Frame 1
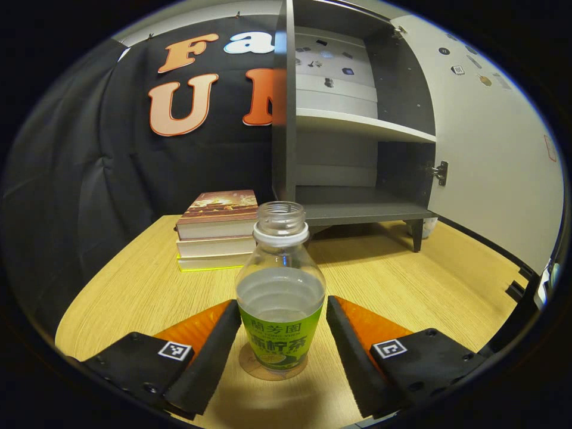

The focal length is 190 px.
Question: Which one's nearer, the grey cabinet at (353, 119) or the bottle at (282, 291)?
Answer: The bottle.

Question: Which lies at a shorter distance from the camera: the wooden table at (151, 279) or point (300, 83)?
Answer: The wooden table at (151, 279).

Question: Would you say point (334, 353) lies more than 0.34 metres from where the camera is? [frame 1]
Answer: No.

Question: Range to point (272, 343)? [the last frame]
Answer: 0.111 metres.

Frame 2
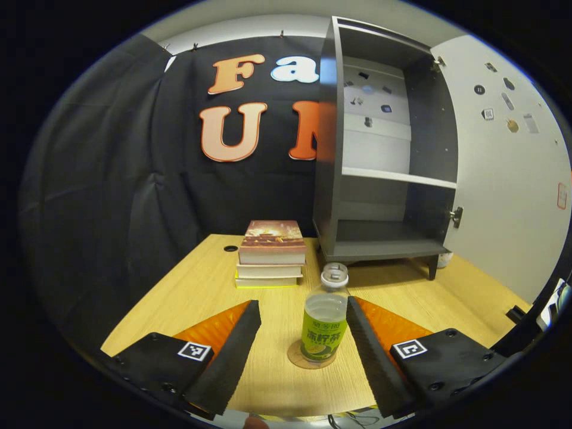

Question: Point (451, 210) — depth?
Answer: 0.371 metres.

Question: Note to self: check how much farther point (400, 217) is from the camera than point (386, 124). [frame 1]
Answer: 0.066 metres.

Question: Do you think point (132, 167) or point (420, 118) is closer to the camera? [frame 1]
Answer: Point (420, 118).

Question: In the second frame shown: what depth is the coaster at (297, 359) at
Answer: 0.235 metres.

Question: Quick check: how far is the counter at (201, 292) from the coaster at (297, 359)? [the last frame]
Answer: 0.305 metres.

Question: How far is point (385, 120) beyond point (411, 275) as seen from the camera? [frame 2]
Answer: 0.105 metres.

